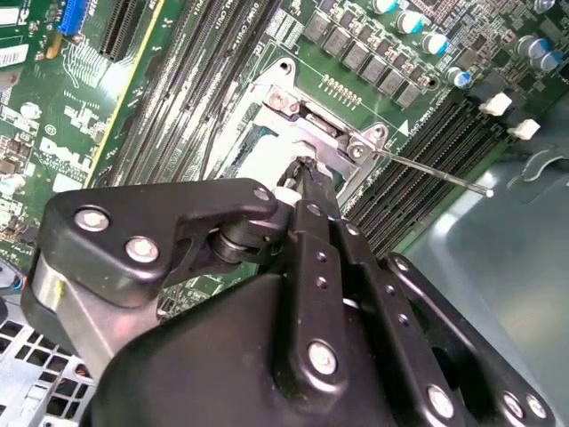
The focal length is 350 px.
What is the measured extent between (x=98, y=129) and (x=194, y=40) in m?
0.068

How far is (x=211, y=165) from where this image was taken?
18.5 cm

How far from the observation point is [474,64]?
16.2 centimetres

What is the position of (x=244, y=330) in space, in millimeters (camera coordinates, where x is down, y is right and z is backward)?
(24, -8, -72)

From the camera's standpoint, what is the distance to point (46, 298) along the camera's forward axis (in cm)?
7.6

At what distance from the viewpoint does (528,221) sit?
16.1 cm

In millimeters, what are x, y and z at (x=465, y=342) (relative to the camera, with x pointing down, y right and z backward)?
(37, 51, -99)

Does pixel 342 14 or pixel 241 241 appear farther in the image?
pixel 342 14

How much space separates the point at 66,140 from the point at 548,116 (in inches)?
9.60

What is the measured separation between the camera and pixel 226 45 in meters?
0.156

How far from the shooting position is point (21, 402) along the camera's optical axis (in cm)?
22.5

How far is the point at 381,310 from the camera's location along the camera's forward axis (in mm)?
87

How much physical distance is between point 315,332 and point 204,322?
0.022 meters

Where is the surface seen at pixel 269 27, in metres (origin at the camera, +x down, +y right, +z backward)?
(-0.080, -0.006, -0.153)

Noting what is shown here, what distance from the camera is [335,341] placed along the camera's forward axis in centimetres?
7.0

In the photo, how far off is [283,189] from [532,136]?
0.134 metres

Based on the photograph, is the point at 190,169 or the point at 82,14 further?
the point at 190,169

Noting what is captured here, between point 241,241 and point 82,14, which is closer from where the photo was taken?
point 241,241

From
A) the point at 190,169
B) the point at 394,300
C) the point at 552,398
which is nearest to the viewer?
the point at 394,300

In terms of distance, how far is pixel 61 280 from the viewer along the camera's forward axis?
0.235 ft

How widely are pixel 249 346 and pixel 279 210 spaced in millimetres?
63

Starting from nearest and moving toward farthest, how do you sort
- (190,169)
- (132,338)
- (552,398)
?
(132,338), (552,398), (190,169)

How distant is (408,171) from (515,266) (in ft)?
0.220
